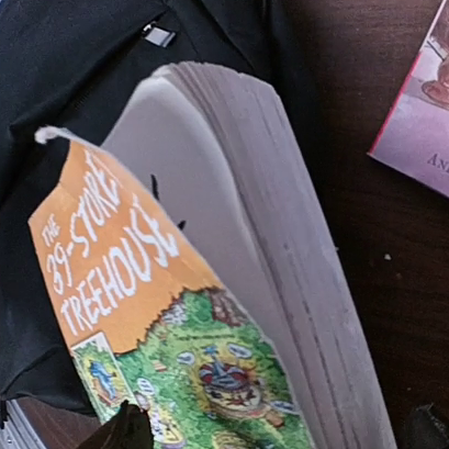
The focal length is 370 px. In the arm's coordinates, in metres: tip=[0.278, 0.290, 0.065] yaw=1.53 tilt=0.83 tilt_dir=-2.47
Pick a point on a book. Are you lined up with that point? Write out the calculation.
Book: pixel (188, 339)
Where the gripper would land, going straight down: (276, 426)
Error right in the picture ≈ -0.020 m
Error up in the picture ≈ 0.025 m
Picture right, in the arm's axes = (cos(yaw), sin(yaw)) = (cos(1.53), sin(1.53)) = (0.041, 0.999)
Picture up, in the arm's axes = (-sin(yaw), cos(yaw)) = (-0.999, 0.041)
Move = error right · picture right + error up · picture up = -0.020 · (0.041, 0.999) + 0.025 · (-0.999, 0.041) = (-0.026, -0.019) m
Target = tip + move = (0.278, 0.290) + (-0.026, -0.019) = (0.252, 0.271) m
Length of the move = √((-0.026)² + (-0.019)²) = 0.032 m
Lined up (within 0.02 m)? 0.032 ≥ 0.02, so no
